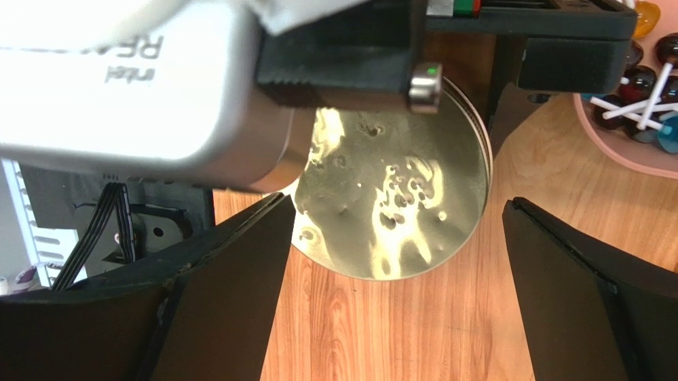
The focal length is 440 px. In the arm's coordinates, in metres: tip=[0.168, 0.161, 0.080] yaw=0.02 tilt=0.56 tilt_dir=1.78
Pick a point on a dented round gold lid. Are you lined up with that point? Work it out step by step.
Dented round gold lid: at (392, 186)
Spot straight below the gripper: (397, 204)
Error right in the image ≈ -0.002 m
Error up in the image ≈ 0.007 m
Image right, in the arm's axes = (cos(yaw), sin(yaw)) = (cos(0.02), sin(0.02)) = (1.000, 0.020)
Image up, in the arm's axes = (-sin(yaw), cos(yaw)) = (-0.020, 1.000)
Move = error right × image right + error up × image up = -0.002 × (1.000, 0.020) + 0.007 × (-0.020, 1.000) = (-0.002, 0.007) m
New position = tip + move = (0.168, 0.161) + (-0.002, 0.007) = (0.166, 0.168) m
Distance to move = √((-0.002)² + 0.007²) = 0.007 m
Lined up (within 0.02 m)? 0.007 < 0.02, so yes
